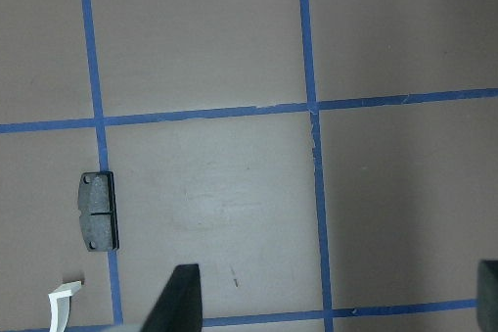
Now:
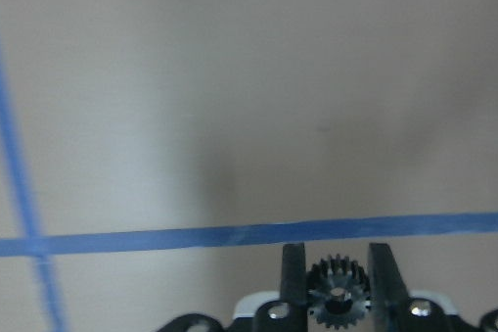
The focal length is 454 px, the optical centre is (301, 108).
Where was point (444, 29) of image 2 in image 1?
[364, 41]
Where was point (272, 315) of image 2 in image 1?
on the gripper
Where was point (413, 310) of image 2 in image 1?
on the gripper
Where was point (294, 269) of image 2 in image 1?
on the gripper
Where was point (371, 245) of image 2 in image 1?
on the gripper
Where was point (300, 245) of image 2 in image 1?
on the gripper
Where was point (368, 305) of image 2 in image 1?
on the gripper
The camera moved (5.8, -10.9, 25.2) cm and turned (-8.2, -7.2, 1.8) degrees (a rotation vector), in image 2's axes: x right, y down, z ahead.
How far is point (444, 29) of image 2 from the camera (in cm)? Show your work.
Match in image 1: (364, 41)
Lens distortion: small
Corrected for the turn = (364, 41) rotated by (8.2, 7.2, -1.8) degrees = (423, -33)
Disparity in y = -33 - 29 = -62 px
Pixels from centre = -33 - 108 = -141 px
Depth = (focal length × move down - pixels from centre × move ahead) / disparity = (454 × (-10.9) - (-141) × 25.2) / (-62) = (-4948.6 - (-3553.2)) / (-62) = -1395.4 / (-62) = 22.5 cm
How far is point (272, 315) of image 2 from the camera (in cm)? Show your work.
Match in image 1: it moves with the camera, so can't triangulate
Depth by eye ≈ 11.1 cm
